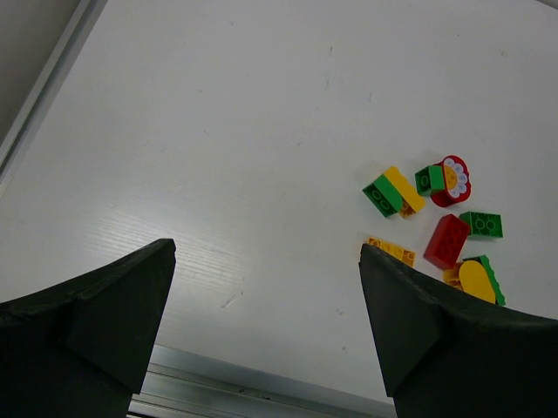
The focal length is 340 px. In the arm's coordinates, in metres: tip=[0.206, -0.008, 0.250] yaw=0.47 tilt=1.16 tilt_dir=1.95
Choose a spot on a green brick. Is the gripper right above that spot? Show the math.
Green brick: at (429, 178)
Spot straight below the gripper: (227, 284)
Error right in the picture ~ 0.245 m
Error up in the picture ~ 0.134 m
Picture right, in the arm's axes = (cos(yaw), sin(yaw)) = (cos(0.47), sin(0.47)) = (0.892, 0.453)
Picture up, in the arm's axes = (-sin(yaw), cos(yaw)) = (-0.453, 0.892)
Move = error right * picture right + error up * picture up = 0.245 * (0.892, 0.453) + 0.134 * (-0.453, 0.892) = (0.158, 0.231) m
Target = tip + move = (0.206, -0.008) + (0.158, 0.231) = (0.364, 0.223) m
Distance to move = sqrt(0.158**2 + 0.231**2) = 0.280 m
Lined up (within 0.02 m)? 0.280 >= 0.02, so no
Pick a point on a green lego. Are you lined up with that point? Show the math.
Green lego: at (380, 192)
Spot straight below the gripper: (227, 284)
Error right in the picture ~ 0.175 m
Error up in the picture ~ 0.110 m
Picture right, in the arm's axes = (cos(yaw), sin(yaw)) = (cos(0.47), sin(0.47)) = (0.892, 0.453)
Picture up, in the arm's axes = (-sin(yaw), cos(yaw)) = (-0.453, 0.892)
Move = error right * picture right + error up * picture up = 0.175 * (0.892, 0.453) + 0.110 * (-0.453, 0.892) = (0.106, 0.177) m
Target = tip + move = (0.206, -0.008) + (0.106, 0.177) = (0.312, 0.169) m
Distance to move = sqrt(0.106**2 + 0.177**2) = 0.206 m
Lined up (within 0.02 m)? 0.206 >= 0.02, so no
